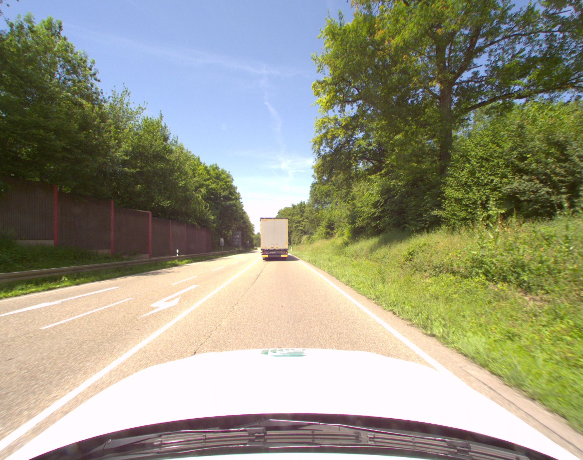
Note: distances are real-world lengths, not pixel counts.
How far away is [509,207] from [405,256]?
4.08 m

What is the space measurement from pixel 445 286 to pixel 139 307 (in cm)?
774

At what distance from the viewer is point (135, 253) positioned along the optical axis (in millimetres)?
21468

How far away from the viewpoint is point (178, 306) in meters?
6.93

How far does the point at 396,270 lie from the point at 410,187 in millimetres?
5712

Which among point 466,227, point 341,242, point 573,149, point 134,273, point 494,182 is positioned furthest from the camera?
point 341,242

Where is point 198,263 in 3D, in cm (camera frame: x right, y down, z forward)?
(-859, 305, 2531)

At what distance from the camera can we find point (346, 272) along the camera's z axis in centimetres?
1313

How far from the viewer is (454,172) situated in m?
11.8

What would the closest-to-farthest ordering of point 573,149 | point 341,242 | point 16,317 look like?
point 16,317, point 573,149, point 341,242

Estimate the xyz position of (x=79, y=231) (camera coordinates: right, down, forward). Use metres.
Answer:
(-13.28, 0.12, 17.04)

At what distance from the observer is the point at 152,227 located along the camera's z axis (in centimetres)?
2373

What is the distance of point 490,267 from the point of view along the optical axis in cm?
697

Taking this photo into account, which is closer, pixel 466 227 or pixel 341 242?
pixel 466 227

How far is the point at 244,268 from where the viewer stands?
17.8m

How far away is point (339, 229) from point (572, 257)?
2906cm

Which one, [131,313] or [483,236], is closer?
[131,313]

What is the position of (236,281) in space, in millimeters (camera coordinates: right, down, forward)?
(-2313, 2105, 11405)

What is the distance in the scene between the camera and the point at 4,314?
6.34 m

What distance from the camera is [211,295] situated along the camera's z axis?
8202mm

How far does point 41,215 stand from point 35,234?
1.09m

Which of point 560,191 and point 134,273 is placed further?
point 134,273

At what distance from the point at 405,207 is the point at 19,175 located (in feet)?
65.9
